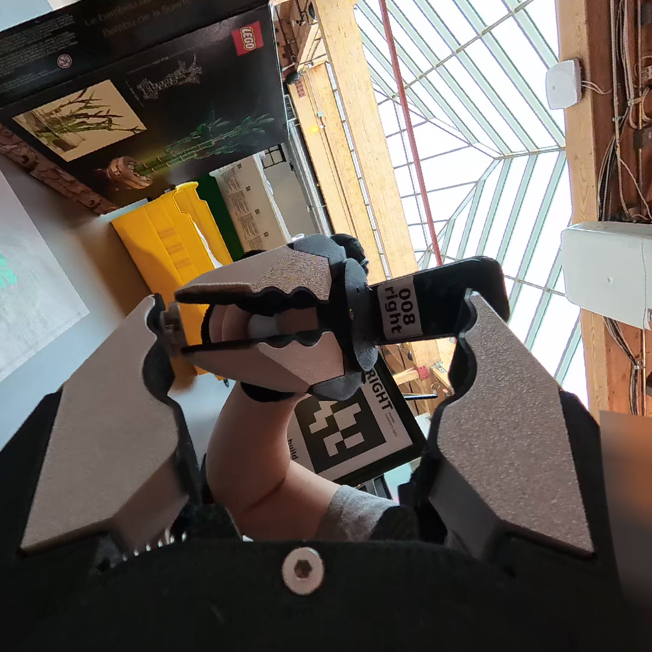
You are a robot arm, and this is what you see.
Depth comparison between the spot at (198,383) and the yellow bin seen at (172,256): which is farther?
spot at (198,383)

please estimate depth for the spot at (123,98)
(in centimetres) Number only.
30.4

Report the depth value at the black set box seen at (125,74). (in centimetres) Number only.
28.5

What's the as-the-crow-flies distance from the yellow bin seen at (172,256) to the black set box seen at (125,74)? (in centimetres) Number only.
24.8

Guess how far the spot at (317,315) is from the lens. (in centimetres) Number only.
21.4

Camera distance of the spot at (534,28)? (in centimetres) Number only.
477.5

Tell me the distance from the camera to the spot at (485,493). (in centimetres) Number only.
6.5

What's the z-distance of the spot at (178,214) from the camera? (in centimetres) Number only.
47.9

